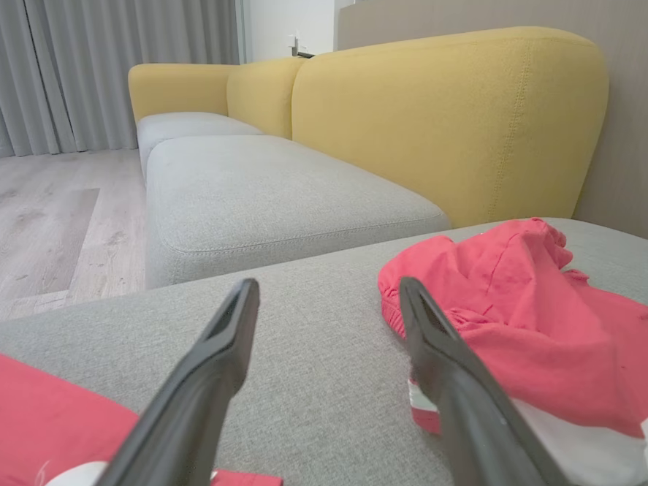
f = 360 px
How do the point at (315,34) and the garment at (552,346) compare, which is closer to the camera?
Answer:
garment at (552,346)
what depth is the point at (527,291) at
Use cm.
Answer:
22.8
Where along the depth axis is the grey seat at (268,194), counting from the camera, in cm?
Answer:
67.2
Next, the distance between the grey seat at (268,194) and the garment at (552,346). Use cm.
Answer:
57.3
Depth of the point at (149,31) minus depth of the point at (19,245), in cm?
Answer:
161.2
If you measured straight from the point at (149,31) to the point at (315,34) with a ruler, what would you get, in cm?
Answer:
180.4
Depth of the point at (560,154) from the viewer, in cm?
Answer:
71.3
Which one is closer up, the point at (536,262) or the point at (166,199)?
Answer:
point at (536,262)
